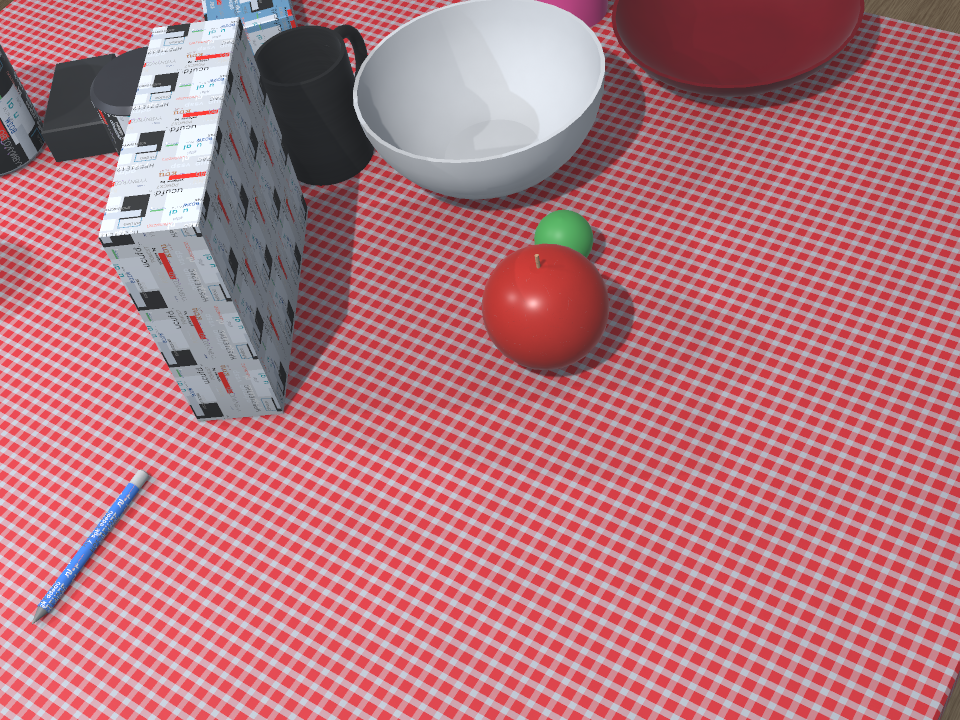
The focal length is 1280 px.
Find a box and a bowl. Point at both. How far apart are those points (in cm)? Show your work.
Box: at (209, 220), depth ~ 72.0 cm
Bowl: at (481, 95), depth ~ 98.5 cm
Offset across the image ~ 19.7 cm
Depth offset = 98.5 - 72.0 = 26.5 cm
Distance = sqrt(offset across the image**2 + depth offset**2) = sqrt(19.7**2 + 26.5**2) = 33.0 cm
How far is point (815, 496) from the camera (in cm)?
73.5
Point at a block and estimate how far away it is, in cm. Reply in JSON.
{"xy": [75, 112], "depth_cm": 101.7}
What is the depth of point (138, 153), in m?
0.747
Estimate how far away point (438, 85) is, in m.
0.979
